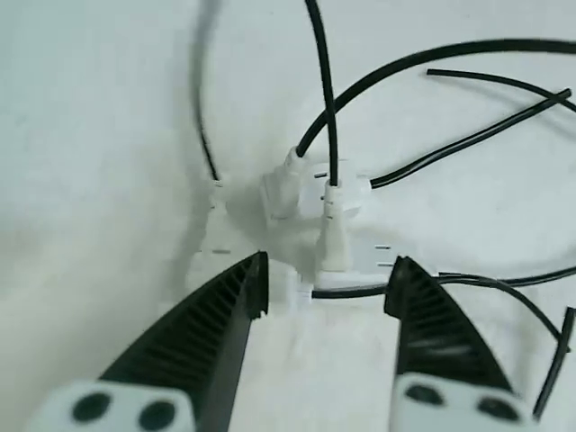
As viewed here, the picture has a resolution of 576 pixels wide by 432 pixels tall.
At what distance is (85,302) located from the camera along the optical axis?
0.20 metres

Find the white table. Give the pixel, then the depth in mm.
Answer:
[99,134], 234 mm

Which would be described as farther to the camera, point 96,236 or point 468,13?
point 468,13

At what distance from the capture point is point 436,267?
210 mm

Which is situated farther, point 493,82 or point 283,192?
point 493,82

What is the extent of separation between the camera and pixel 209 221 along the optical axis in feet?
0.71

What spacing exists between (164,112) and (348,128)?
0.11 metres

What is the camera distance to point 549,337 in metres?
0.20

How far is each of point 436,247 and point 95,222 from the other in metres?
0.18

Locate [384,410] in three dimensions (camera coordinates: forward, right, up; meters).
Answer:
(0.190, 0.041, -0.091)

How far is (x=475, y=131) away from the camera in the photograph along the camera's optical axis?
0.23m

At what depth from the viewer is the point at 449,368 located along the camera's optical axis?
0.08 metres

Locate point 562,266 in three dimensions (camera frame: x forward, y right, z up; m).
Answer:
(0.210, 0.138, -0.026)

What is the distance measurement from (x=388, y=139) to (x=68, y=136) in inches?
7.20

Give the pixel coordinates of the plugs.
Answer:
(333, 229)

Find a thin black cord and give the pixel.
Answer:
[452,74]

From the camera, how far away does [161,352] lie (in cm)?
9.0

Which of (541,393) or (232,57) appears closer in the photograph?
(541,393)

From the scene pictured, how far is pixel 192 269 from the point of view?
20.8cm

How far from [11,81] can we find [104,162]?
0.08 metres
